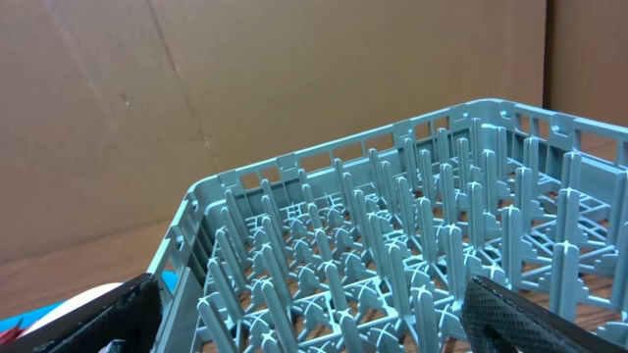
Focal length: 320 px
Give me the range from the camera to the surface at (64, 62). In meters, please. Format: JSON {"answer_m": 0.535}
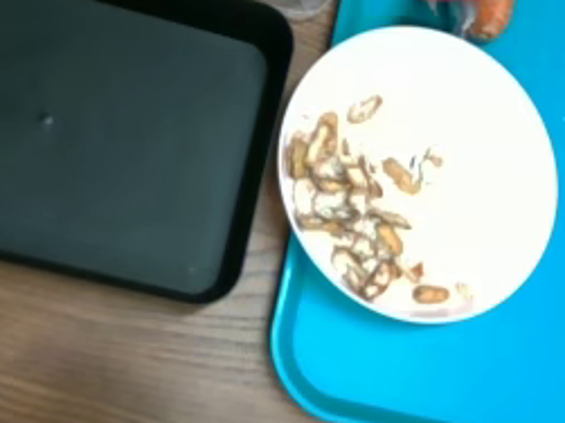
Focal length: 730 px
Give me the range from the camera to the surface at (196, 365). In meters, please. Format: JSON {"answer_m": 0.432}
